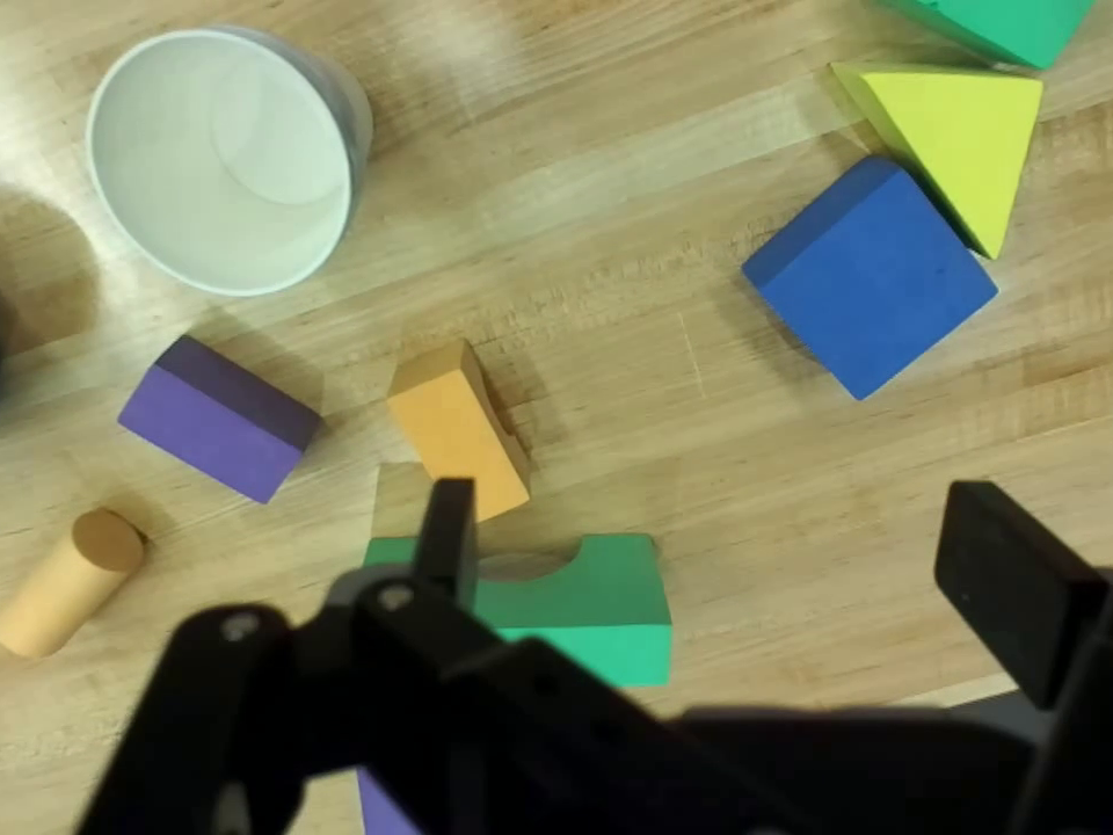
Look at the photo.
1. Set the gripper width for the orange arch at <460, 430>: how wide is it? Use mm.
around 45 mm
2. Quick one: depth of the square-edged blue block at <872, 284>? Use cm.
around 36.0 cm
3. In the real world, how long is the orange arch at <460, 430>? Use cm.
around 8.3 cm
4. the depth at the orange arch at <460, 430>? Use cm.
around 38.5 cm
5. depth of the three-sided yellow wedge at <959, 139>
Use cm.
around 33.3 cm
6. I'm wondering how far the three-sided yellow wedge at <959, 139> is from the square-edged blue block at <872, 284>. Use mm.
around 64 mm
